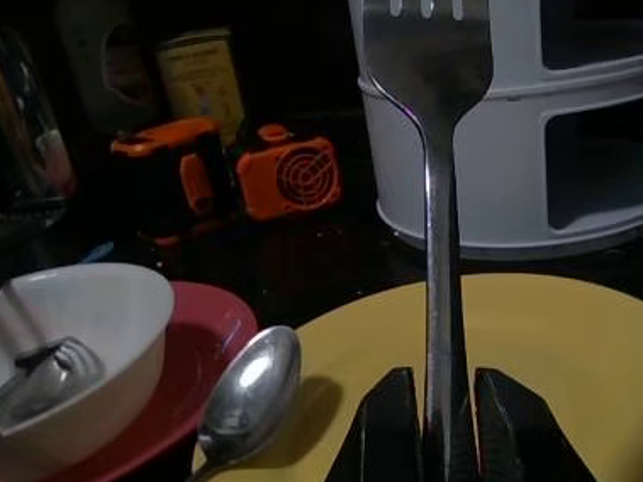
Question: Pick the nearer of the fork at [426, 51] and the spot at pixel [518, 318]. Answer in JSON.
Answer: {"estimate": "fork at [426, 51]"}

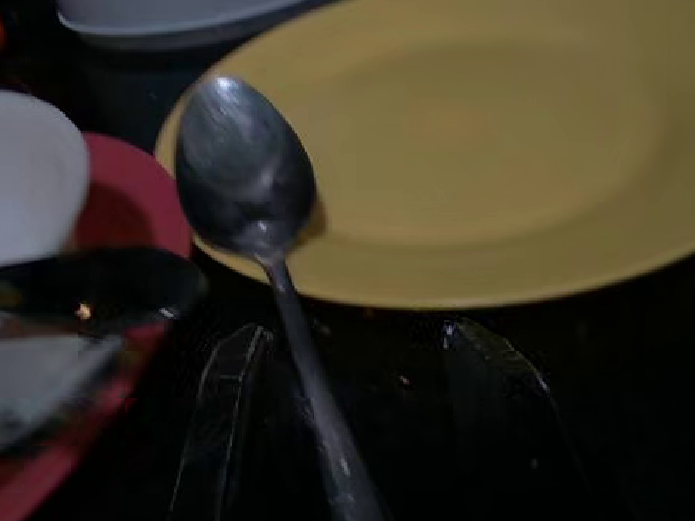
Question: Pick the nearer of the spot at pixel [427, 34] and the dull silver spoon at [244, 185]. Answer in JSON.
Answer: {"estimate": "dull silver spoon at [244, 185]"}

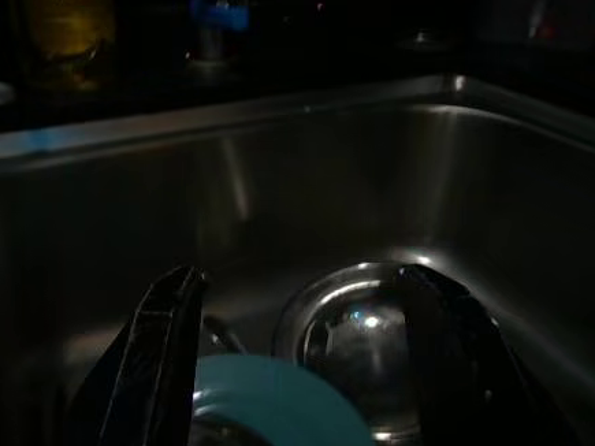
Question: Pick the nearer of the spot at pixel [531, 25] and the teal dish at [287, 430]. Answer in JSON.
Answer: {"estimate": "teal dish at [287, 430]"}

